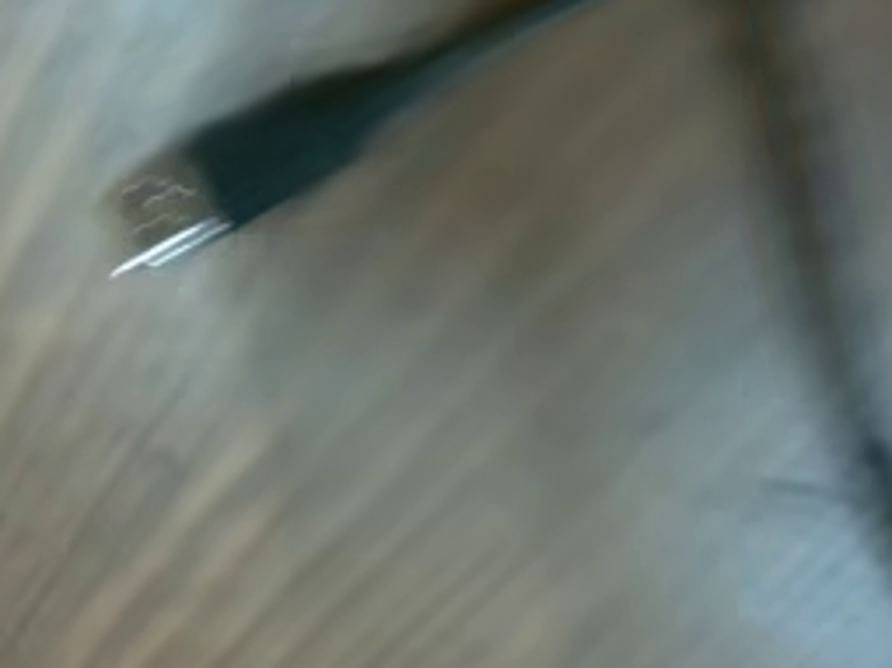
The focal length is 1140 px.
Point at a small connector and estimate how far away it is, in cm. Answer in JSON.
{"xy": [278, 145], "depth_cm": 16.3}
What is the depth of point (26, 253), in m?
0.173
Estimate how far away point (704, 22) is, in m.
0.149
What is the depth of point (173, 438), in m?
0.183
